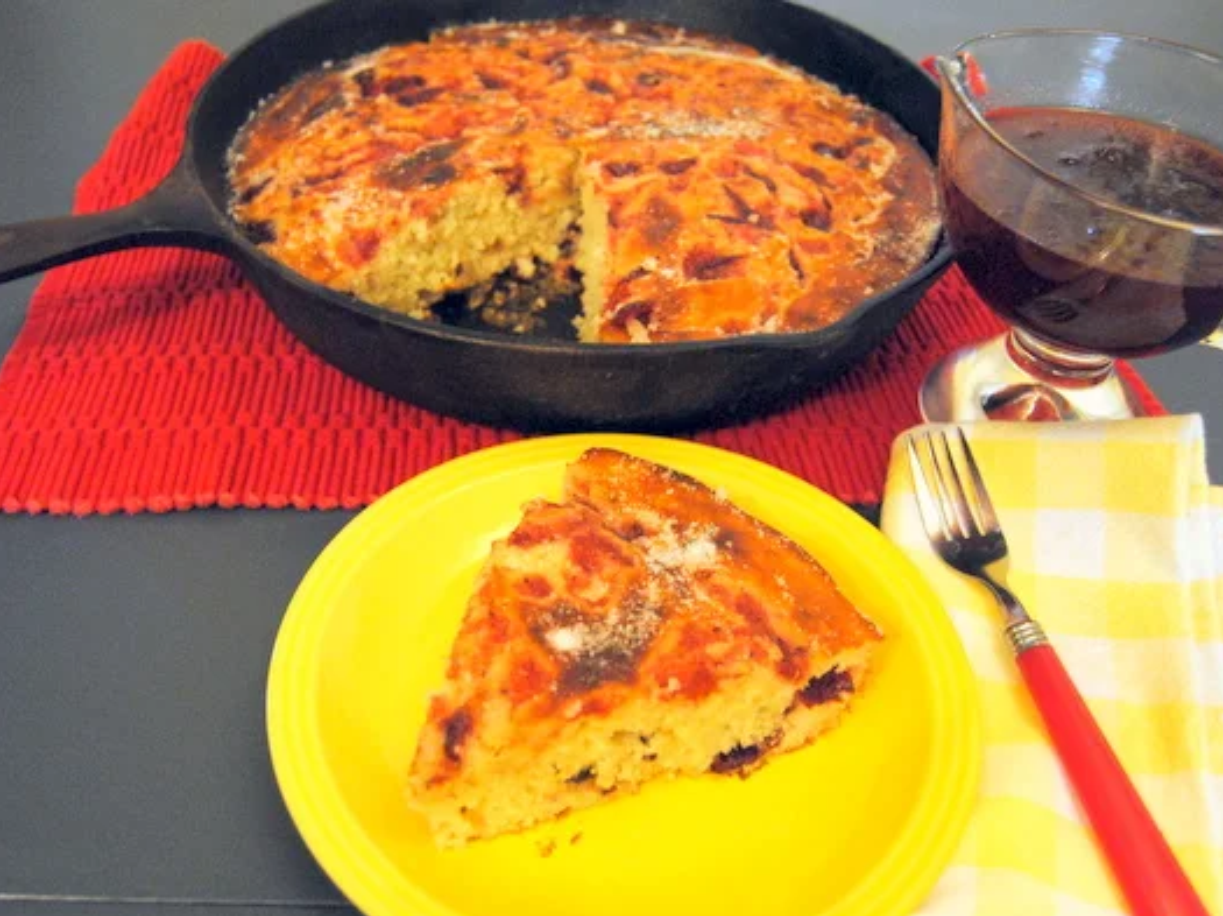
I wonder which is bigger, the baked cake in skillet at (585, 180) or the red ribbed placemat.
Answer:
the red ribbed placemat
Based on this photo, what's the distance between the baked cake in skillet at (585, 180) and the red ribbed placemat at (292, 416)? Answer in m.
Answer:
around 0.152 meters
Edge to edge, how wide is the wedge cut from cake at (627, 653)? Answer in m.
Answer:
around 0.088 meters
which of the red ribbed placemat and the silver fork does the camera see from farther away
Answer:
the red ribbed placemat
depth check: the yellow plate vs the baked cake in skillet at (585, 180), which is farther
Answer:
the baked cake in skillet
